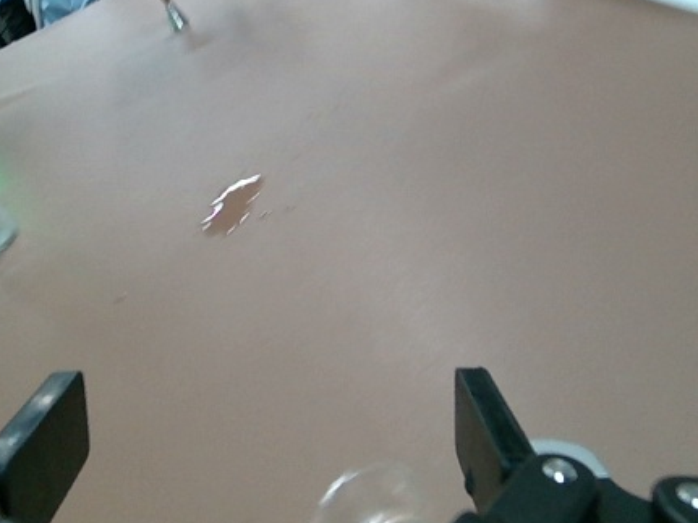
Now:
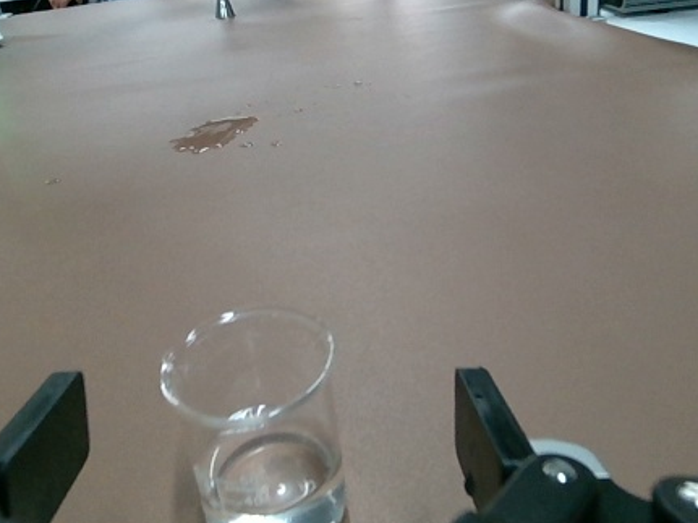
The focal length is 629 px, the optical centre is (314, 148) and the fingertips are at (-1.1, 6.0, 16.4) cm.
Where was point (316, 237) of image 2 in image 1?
[358, 314]
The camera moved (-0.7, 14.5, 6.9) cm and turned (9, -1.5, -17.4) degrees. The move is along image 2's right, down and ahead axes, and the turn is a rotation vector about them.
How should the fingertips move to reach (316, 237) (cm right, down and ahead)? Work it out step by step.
Same point in image 1: (358, 314)
Lens distortion: small
Corrected for the turn = (358, 314) rotated by (-9, 1.5, 17.4) degrees = (307, 433)
Disparity in y = 433 - 237 = 196 px
Pixels from centre = 433 - 148 = 285 px
Depth = (focal length · move down - pixels from centre · move ahead) / disparity = (629 · 14.5 - 285 · 6.9) / 196 = (9120.5 - 1966.5) / 196 = 7154 / 196 = 36.5 cm
Right of the camera = (x - centre x) · depth / focal length = (316 - 314) · 36.5 / 629 = 0.1 cm
Down from the camera = (y - centre y) · depth / focal length = (237 - 148) · 36.5 / 629 = 5.2 cm
From the fingertips = (right, down, depth) - fingertips = (0.1, 5.2, 36.5) - (-1.1, 6.0, 16.4) = (1.2, -0.8, 20.1) cm
Between the fingers? no
